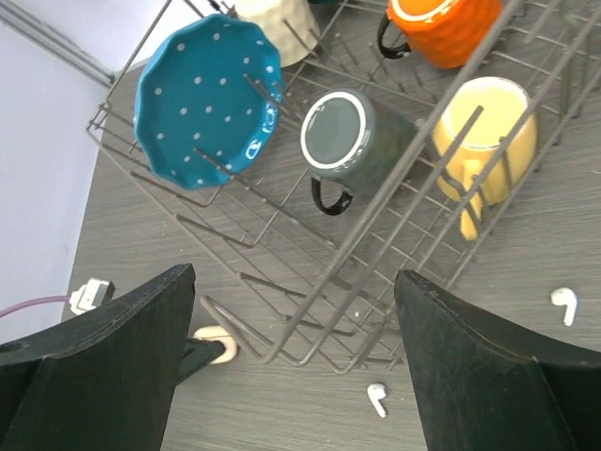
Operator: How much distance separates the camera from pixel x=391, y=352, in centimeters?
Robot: 40.4 centimeters.
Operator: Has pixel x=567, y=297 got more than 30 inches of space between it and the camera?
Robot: No.
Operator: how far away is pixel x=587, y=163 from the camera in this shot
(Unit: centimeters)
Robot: 36.6 centimeters.
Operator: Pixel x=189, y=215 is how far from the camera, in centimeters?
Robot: 62.4 centimeters.
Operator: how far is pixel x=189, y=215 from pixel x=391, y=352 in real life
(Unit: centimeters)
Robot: 37.3 centimeters.
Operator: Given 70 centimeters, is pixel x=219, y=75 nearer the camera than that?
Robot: Yes.
